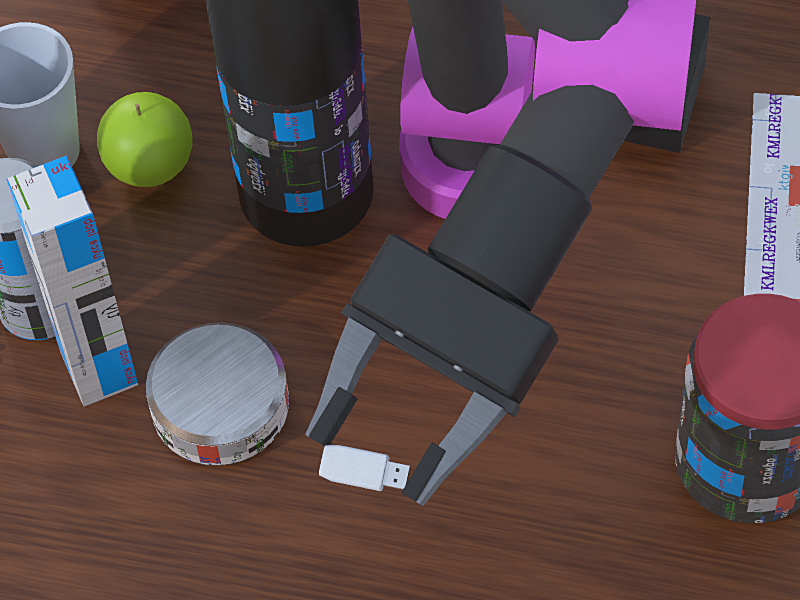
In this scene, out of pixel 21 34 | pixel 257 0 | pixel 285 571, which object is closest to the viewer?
pixel 257 0

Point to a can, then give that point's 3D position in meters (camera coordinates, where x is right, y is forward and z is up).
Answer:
[217, 393], at (-0.110, 1.474, -0.056)

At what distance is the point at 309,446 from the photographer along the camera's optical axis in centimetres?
149.3

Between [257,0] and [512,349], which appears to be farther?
[257,0]

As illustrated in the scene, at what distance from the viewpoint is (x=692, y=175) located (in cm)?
158.4

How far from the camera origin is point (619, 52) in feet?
3.921

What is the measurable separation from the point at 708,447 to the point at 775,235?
0.710ft

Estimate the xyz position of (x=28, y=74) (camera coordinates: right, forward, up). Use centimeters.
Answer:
(-24.0, 158.2, 14.6)

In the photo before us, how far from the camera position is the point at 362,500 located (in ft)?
4.832

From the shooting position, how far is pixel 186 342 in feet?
4.899

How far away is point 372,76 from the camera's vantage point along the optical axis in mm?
1634

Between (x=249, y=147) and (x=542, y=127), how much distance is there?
0.327 m

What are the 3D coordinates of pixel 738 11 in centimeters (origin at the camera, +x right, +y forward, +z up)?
(22.9, 165.1, 19.5)

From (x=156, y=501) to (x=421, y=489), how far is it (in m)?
0.321

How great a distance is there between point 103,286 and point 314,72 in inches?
6.84

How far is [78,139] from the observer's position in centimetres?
160.1

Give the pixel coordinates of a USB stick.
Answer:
(362, 468)

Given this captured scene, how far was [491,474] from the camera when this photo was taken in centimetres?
147.8

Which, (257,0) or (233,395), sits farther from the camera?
(233,395)
